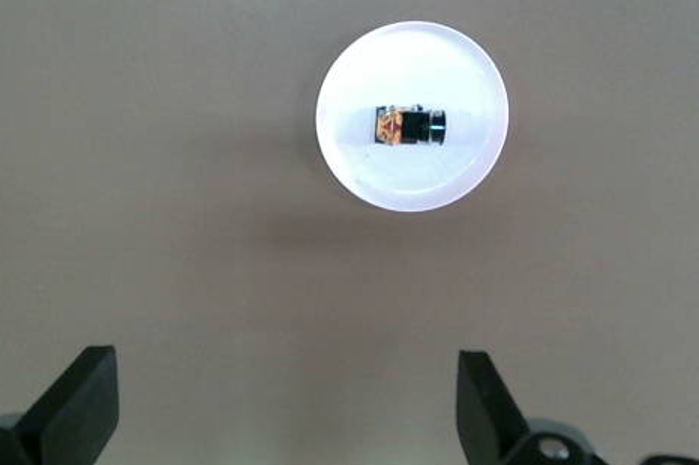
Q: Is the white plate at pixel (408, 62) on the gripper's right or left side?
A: right
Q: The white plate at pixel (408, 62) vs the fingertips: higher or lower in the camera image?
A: higher
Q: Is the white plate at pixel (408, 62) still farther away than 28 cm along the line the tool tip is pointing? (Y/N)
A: Y
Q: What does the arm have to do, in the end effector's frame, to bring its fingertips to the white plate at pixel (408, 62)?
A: right 9.1 cm, up 10.2 cm, forward 41.6 cm
